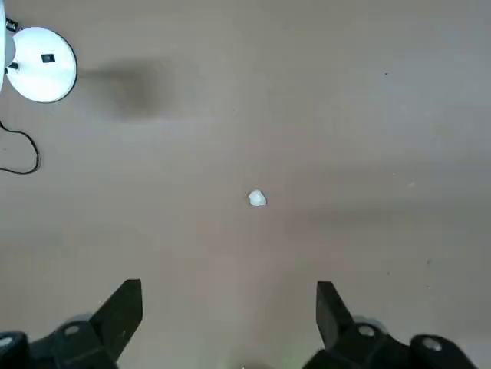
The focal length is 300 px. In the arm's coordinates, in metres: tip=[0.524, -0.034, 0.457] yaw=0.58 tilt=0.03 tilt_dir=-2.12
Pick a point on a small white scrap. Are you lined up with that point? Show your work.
Small white scrap: at (256, 197)
Going straight down, the gripper lands at: (252, 182)
Error right in the image ≈ 0.008 m
Error up in the image ≈ -0.030 m
Image right, in the arm's axes = (cos(yaw), sin(yaw)) = (cos(0.58), sin(0.58)) = (0.836, 0.548)
Image up, in the arm's axes = (-sin(yaw), cos(yaw)) = (-0.548, 0.836)
Move = error right × image right + error up × image up = 0.008 × (0.836, 0.548) + (-0.030) × (-0.548, 0.836) = (0.023, -0.021) m
Goal = tip + move = (0.524, -0.034) + (0.023, -0.021) = (0.547, -0.055) m
Distance to move = √(0.023² + (-0.021)²) = 0.031 m
Lined up (within 0.02 m)? 0.031 ≥ 0.02, so no
